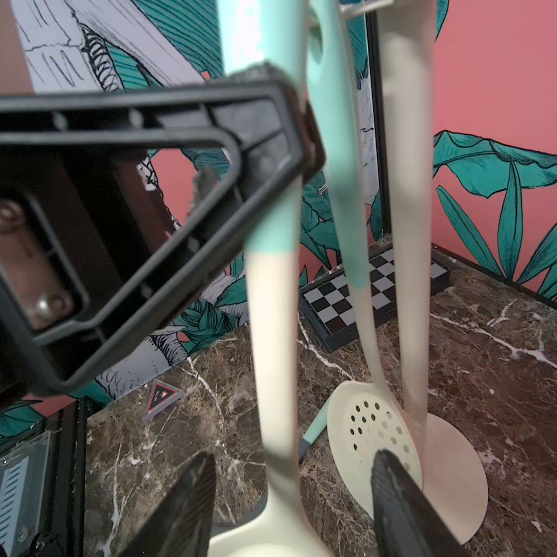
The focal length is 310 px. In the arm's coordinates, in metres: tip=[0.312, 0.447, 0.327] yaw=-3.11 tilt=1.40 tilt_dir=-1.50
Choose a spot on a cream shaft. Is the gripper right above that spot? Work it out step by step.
Cream shaft: pixel (273, 338)
Where the gripper would land: (301, 486)
Offset right in the picture ≈ 0.003 m
Offset up in the picture ≈ 0.014 m
Picture right, in the arm's axes = (cos(yaw), sin(yaw)) = (cos(-3.11), sin(-3.11)) = (-1.000, -0.032)
Picture up, in the arm's axes = (-sin(yaw), cos(yaw)) = (0.032, -1.000)
Move = offset right * picture right + offset up * picture up = 0.003 * (-1.000, -0.032) + 0.014 * (0.032, -1.000) = (-0.003, -0.014) m
Goal = tip + move = (0.312, 0.447) + (-0.003, -0.014) = (0.309, 0.433) m
Distance to move = sqrt((-0.003)^2 + (-0.014)^2) = 0.014 m
Lined up (within 0.02 m)? 0.014 < 0.02, so yes
